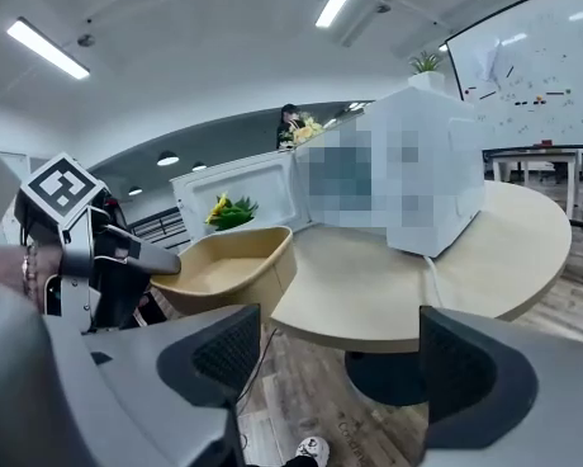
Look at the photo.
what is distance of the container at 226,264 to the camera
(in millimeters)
Roughly 273 millimeters
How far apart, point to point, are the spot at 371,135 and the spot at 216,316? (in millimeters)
Roughly 295 millimeters
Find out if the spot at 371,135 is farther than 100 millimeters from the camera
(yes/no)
Yes
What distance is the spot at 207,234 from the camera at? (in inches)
Roughly 21.2 inches
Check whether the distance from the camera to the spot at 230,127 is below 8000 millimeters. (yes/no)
Yes
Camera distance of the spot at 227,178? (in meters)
Roughly 0.526 meters
